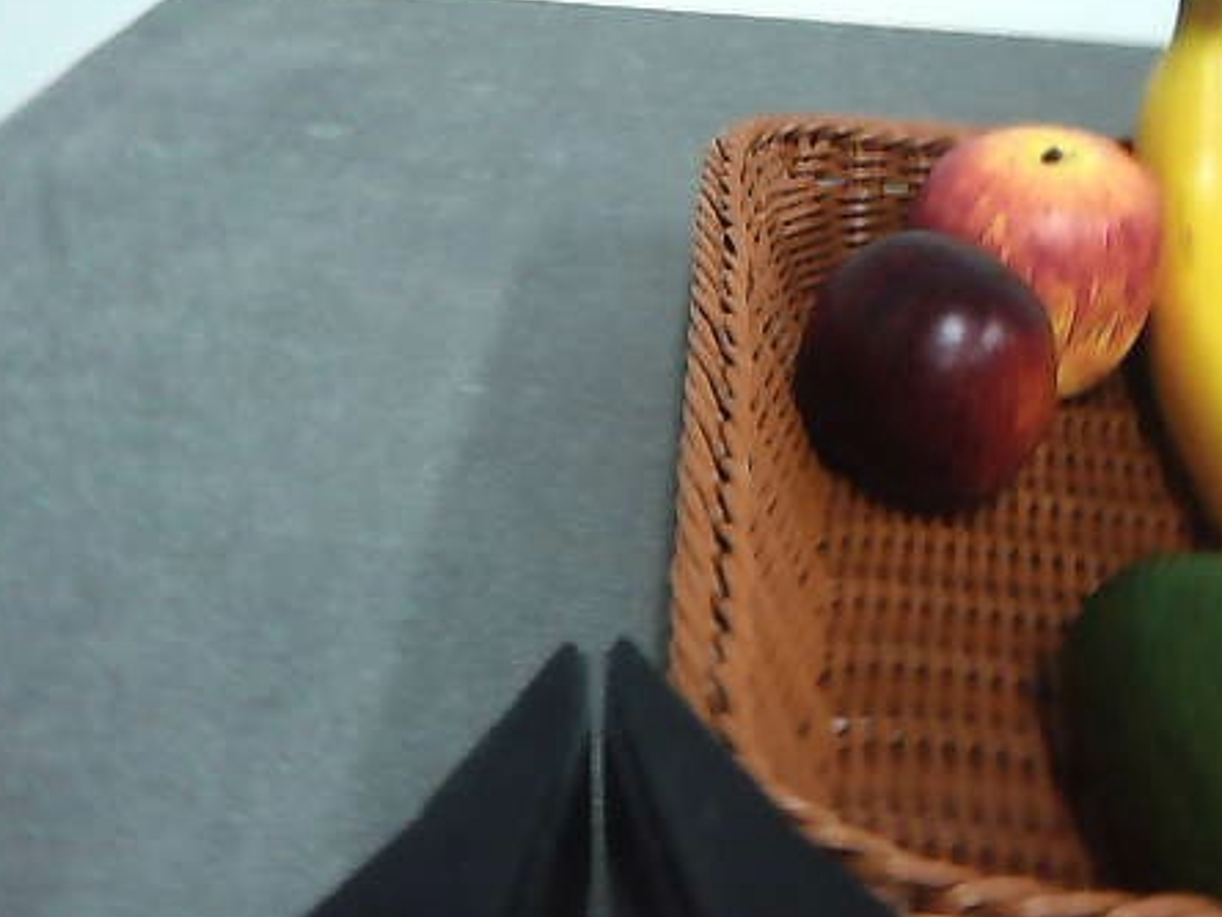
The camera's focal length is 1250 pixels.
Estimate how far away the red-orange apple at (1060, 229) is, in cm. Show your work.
Physical size ≈ 7.0 cm
Opposite edges: (981, 132), (1140, 328)
Size in pixels = √((1140 - 981)² + (328 - 132)²) = 252 px
Depth = focal length · physical size / size in pixels = 1250 · 7.0 / 252 = 34.7 cm
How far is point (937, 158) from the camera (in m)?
0.398
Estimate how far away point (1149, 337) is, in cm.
35.0
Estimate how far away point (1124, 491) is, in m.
0.333
